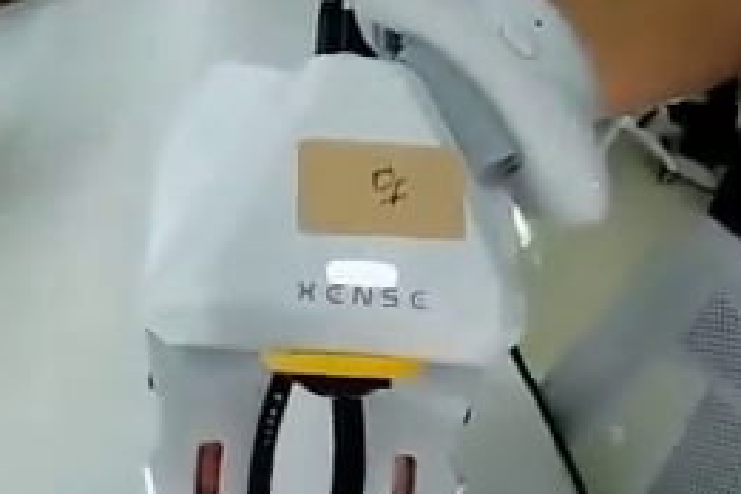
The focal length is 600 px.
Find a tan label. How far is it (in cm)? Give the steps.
Pixel: (359, 188)
Opposite edges: (300, 185), (464, 194)
Apparent size = sqrt((464 - 300)^2 + (194 - 185)^2) = 164 px
Actual size: about 2.5 cm
Depth = focal length * actual size / apparent size = 600 * 2.5 / 164 = 9.1 cm
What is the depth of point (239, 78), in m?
0.10
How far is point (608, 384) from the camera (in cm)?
34.1
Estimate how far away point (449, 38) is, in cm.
8.7
